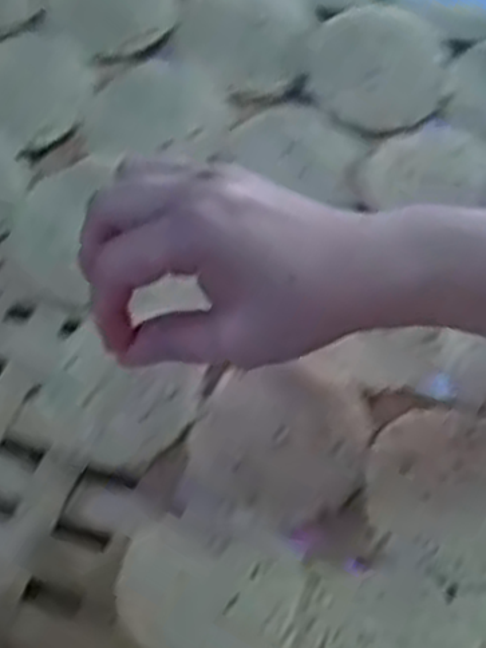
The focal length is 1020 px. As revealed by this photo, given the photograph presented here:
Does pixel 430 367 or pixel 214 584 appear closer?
pixel 214 584

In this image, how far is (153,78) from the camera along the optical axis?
0.570 m

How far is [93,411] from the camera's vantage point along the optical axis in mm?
471

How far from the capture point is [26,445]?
0.474 m

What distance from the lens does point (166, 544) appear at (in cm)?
44.0

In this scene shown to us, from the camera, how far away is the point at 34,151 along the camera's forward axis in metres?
0.550

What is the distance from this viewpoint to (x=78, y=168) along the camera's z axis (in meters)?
0.541

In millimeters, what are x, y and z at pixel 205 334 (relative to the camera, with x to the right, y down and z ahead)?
(-14, 4, 379)

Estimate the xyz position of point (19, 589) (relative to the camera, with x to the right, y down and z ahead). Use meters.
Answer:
(-0.097, 0.116, 0.441)

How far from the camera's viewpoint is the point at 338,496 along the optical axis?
45.0cm

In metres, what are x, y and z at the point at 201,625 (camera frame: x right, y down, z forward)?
(-0.017, 0.126, 0.425)

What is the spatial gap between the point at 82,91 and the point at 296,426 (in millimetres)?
231

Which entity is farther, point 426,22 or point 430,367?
point 426,22

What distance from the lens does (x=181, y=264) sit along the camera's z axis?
14.63 inches

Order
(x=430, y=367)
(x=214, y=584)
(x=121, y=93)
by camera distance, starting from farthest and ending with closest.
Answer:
(x=121, y=93) > (x=430, y=367) > (x=214, y=584)

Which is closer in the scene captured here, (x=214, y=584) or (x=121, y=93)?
(x=214, y=584)

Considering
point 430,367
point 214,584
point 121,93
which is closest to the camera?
point 214,584

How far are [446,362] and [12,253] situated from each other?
8.80 inches

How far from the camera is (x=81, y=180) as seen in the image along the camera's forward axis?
539 mm

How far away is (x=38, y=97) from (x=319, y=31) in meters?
0.160

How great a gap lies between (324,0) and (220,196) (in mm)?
279

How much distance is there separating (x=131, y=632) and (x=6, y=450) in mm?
106

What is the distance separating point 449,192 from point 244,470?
0.590 feet
